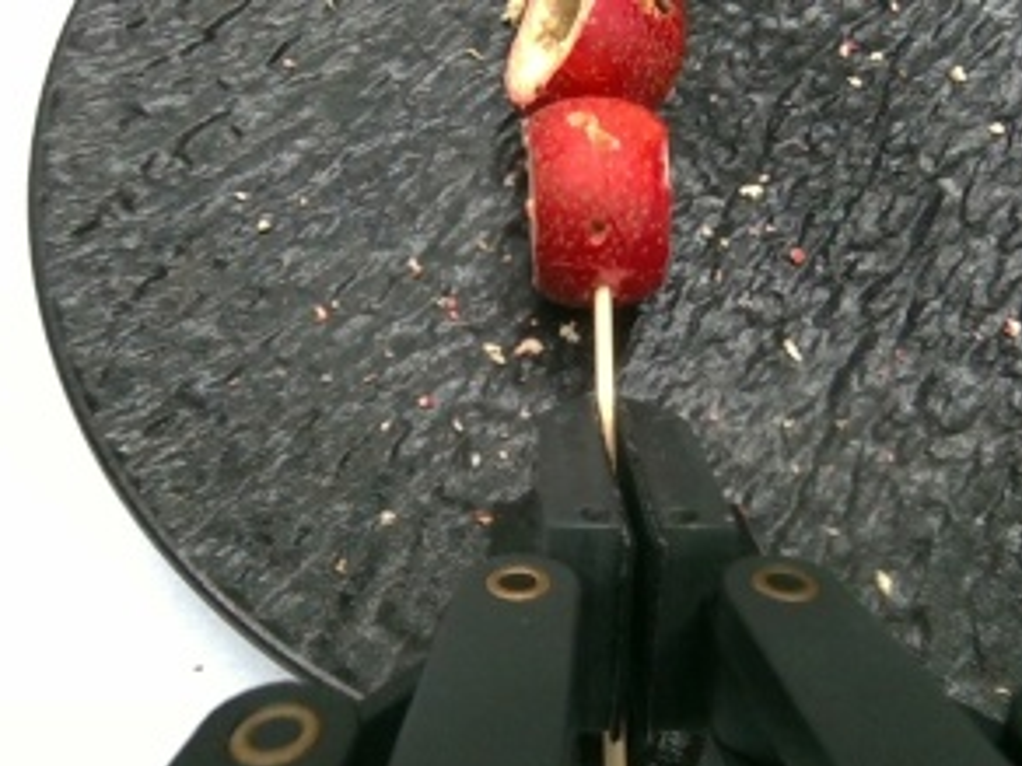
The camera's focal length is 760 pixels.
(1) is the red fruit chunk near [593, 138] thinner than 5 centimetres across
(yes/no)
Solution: Yes.
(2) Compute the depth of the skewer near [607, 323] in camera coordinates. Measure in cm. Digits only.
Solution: 10.5
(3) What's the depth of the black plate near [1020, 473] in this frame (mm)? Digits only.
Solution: 117
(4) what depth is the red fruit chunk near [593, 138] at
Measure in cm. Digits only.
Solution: 9.6
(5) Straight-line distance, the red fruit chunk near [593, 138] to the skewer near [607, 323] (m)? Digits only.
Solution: 0.024
